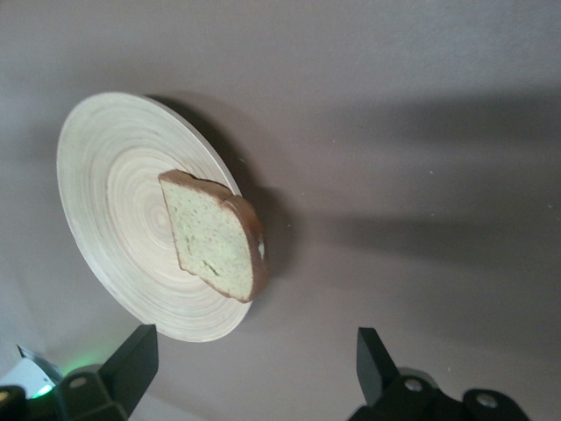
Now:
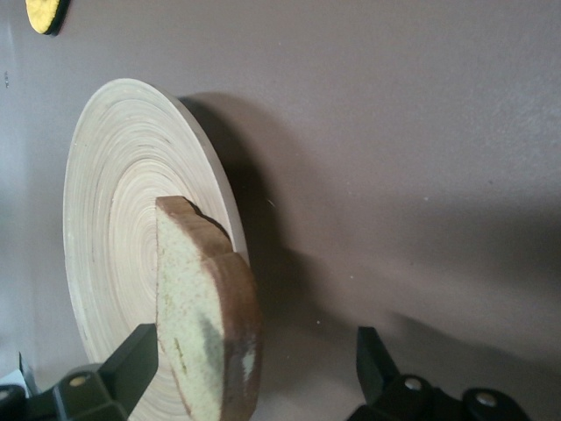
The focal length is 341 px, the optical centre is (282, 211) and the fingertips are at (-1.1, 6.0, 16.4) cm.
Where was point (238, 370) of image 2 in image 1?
[257, 254]
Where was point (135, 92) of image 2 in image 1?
[116, 101]
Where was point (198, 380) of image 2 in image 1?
[231, 272]
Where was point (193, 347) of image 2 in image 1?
[222, 256]
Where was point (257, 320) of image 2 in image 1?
[260, 226]
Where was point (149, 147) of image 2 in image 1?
[137, 139]
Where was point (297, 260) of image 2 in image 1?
[268, 192]
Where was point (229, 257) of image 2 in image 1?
[235, 198]
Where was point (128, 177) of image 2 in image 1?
[119, 164]
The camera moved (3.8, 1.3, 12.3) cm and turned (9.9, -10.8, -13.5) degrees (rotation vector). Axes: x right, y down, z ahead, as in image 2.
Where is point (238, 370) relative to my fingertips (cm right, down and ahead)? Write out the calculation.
In image 1: (257, 254)
Lens distortion: small
Corrected for the turn = (257, 254) rotated by (-9.9, 10.8, 13.5) degrees = (304, 316)
Disparity in x = 304 − 238 = 66 px
Pixels from centre = 304 − 282 = 22 px
Depth = (focal length × move right − pixels from centre × move ahead) ÷ disparity = (341 × 3.8 − 22 × 12.3) ÷ 66 = (1295.8 − 270.6) ÷ 66 = 1025.2 ÷ 66 = 15.5 cm
Right of the camera = (x − centre x) × depth ÷ focal length = (238 − 282) × 15.5 ÷ 341 = -2.0 cm
Down from the camera = (y − centre y) × depth ÷ focal length = (370 − 211) × 15.5 ÷ 341 = 7.2 cm
Offset = (right, down, depth) − fingertips = (-2.0, 7.2, 15.5) − (-1.1, 6.0, 16.4) = (-0.9, 1.2, -0.9) cm
Is that point where the fingertips would close? maybe
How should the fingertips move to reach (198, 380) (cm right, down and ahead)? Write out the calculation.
In image 1: (231, 272)
Lens distortion: small
Corrected for the turn = (231, 272) rotated by (-9.9, 10.8, 13.5) degrees = (274, 327)
Disparity in x = 274 − 198 = 76 px
Pixels from centre = 274 − 282 = -8 px
Depth = (focal length × move right − pixels from centre × move ahead) ÷ disparity = (341 × 3.8 − (-8) × 12.3) ÷ 76 = (1295.8 − (-98.4)) ÷ 76 = 1394.2 ÷ 76 = 18.3 cm
Right of the camera = (x − centre x) × depth ÷ focal length = (198 − 282) × 18.3 ÷ 341 = -4.5 cm
Down from the camera = (y − centre y) × depth ÷ focal length = (380 − 211) × 18.3 ÷ 341 = 9.1 cm
Offset = (right, down, depth) − fingertips = (-4.5, 9.1, 18.3) − (-1.1, 6.0, 16.4) = (-3.4, 3.1, 1.9) cm
Is that point where the fingertips would close? no
